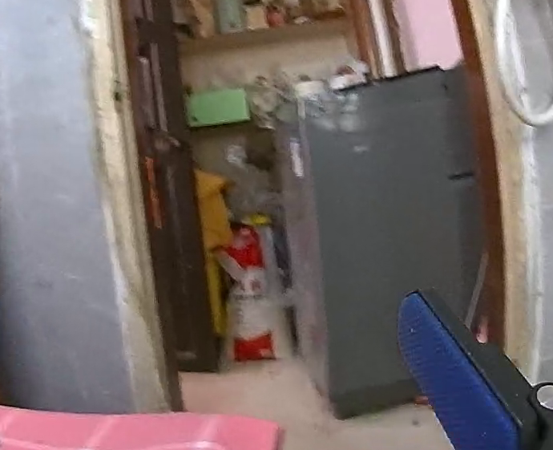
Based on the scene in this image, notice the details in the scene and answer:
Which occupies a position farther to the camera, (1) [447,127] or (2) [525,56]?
(1) [447,127]

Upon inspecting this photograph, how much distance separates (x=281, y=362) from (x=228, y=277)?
36.5cm

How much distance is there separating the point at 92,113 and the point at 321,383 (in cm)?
94.2

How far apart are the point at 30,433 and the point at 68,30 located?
0.66 meters

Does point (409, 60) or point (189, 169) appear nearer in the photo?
point (189, 169)

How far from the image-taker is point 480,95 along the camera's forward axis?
872 millimetres

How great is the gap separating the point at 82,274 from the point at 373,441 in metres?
0.82

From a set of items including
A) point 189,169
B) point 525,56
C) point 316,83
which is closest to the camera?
point 525,56

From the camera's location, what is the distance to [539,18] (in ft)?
2.51

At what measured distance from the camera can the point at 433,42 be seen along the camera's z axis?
1.48 meters

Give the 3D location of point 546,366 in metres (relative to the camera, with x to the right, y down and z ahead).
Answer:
(0.550, 0.298, 0.859)

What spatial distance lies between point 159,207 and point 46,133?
0.85 m

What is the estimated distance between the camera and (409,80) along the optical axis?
116.4cm

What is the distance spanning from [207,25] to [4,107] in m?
1.40

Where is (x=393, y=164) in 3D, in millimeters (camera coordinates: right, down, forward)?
(288, -141, 1180)

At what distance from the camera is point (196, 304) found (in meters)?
1.66

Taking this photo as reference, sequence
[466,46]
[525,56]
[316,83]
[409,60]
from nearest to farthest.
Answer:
[525,56], [466,46], [409,60], [316,83]

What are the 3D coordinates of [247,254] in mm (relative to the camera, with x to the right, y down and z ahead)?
(-100, 104, 1725)

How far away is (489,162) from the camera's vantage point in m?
0.90

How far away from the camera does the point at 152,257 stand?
0.88 meters

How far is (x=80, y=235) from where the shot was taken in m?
0.79

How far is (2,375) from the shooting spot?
0.82m

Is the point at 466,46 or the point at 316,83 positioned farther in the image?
the point at 316,83
